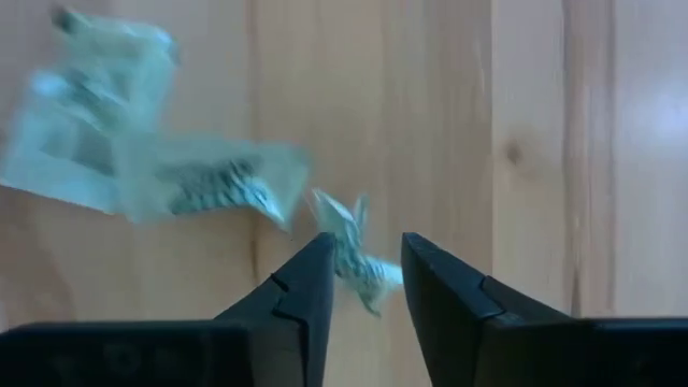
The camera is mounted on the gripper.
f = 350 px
Depth reading at point (165, 133) in cm? Reply in plain English.
Somewhere near 11.8 centimetres.
Depth reading at point (362, 91) in cm? Reply in plain English.
Somewhere near 12.7 centimetres.
Depth reading at point (56, 43) in cm? Reply in plain English.
Somewhere near 11.1 centimetres.
